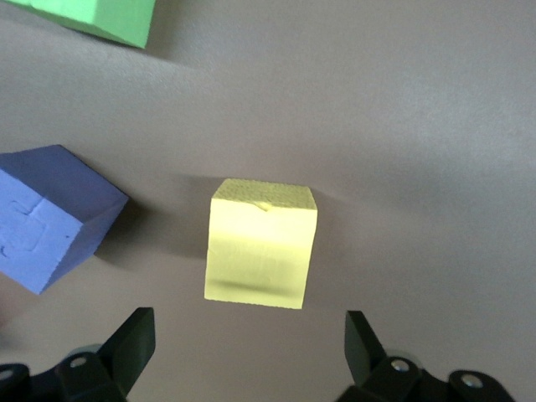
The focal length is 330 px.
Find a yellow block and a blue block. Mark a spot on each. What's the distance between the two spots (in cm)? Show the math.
Yellow block: at (263, 222), depth ≈ 17.9 cm
Blue block: at (60, 207), depth ≈ 18.0 cm
Offset across the image ≈ 11.4 cm
Depth offset = 18.0 - 17.9 = 0.1 cm
Total distance = sqrt(offset across the image^2 + depth offset^2) = sqrt(11.4^2 + 0.1^2) = 11.4 cm
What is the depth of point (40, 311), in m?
0.268
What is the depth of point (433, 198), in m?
0.234
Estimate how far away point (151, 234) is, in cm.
24.6
